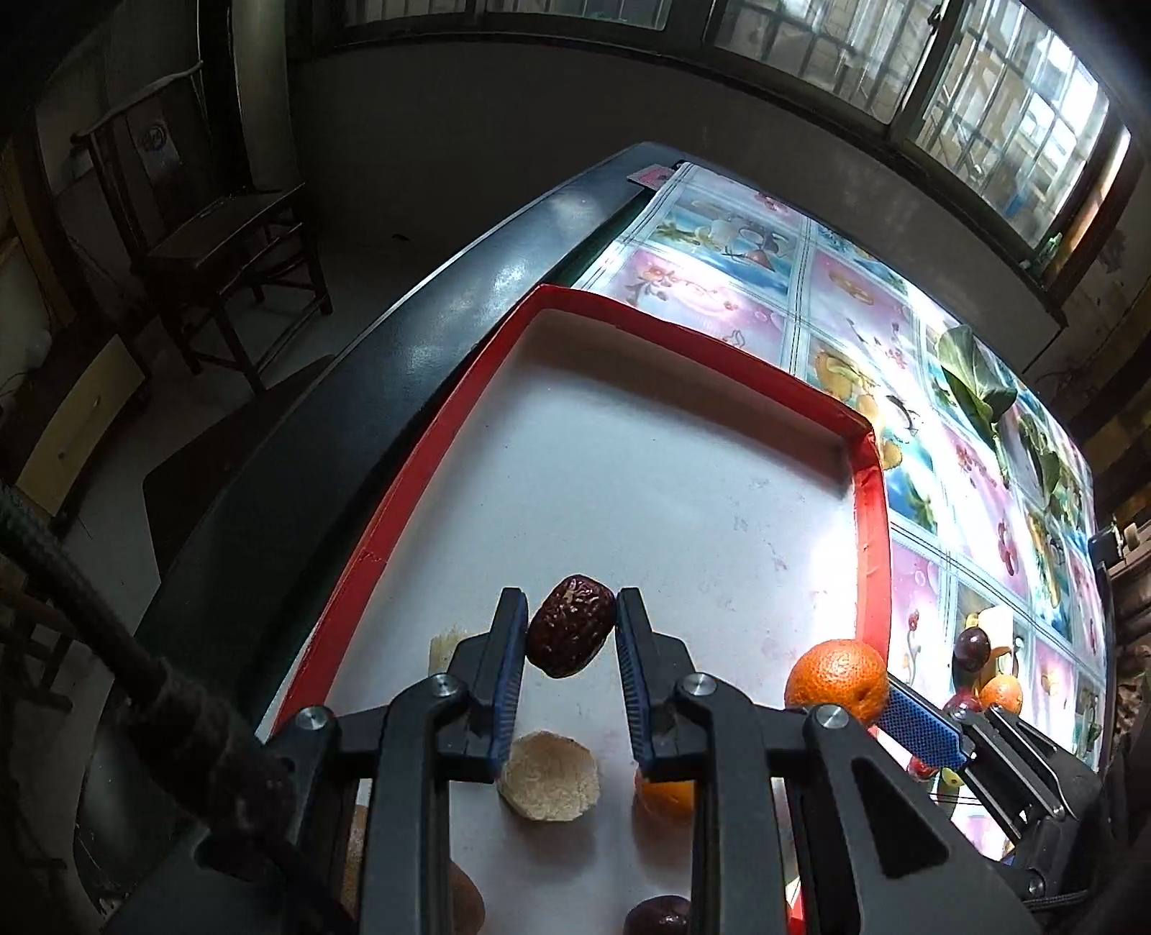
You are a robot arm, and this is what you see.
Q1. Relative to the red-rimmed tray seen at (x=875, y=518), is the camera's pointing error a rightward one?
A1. no

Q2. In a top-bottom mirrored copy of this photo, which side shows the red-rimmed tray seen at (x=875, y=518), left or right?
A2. right

